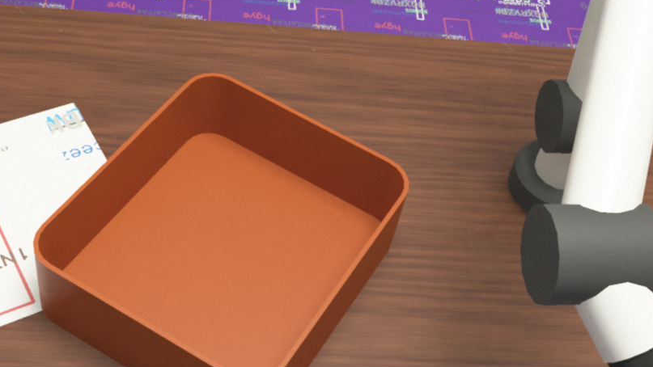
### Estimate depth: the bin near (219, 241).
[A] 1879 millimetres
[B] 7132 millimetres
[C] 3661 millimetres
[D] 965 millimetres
[D]

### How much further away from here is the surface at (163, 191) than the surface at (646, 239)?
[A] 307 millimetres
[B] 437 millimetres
[A]

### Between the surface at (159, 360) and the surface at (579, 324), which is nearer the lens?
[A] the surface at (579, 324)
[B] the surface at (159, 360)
[B]

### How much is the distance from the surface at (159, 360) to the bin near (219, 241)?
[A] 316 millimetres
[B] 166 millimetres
[B]

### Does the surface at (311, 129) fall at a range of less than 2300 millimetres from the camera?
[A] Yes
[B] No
[A]

